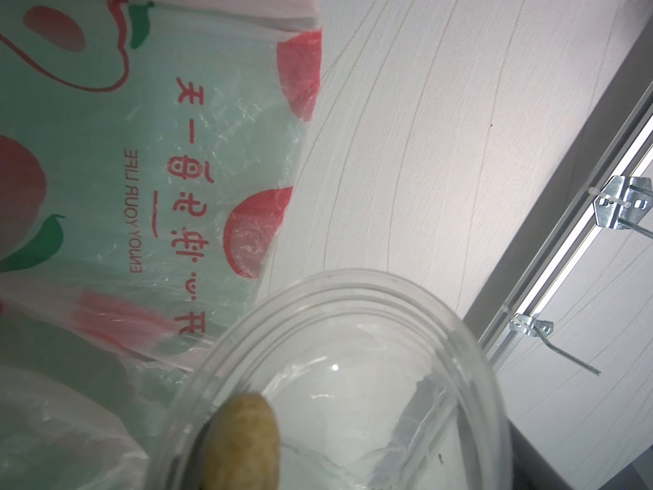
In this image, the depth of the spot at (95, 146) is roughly 5.9 in.
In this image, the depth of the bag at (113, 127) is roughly 5.8 in.
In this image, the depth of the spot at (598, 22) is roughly 11.6 in.
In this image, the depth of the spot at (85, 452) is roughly 6.0 in.
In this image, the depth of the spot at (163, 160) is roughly 6.2 in.
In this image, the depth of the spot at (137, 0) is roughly 4.6 in.
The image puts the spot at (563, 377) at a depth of 17.5 in.
